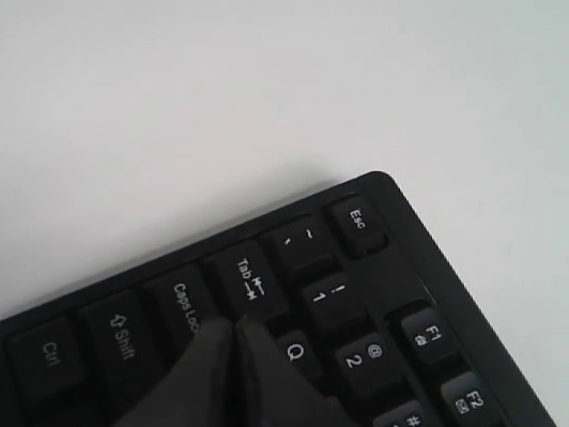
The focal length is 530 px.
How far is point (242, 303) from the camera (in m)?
0.15
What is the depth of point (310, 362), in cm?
14.1
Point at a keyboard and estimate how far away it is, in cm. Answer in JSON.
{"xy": [366, 307], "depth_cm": 14.9}
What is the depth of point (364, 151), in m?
0.20
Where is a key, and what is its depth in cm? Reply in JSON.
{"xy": [45, 353], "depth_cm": 14.1}
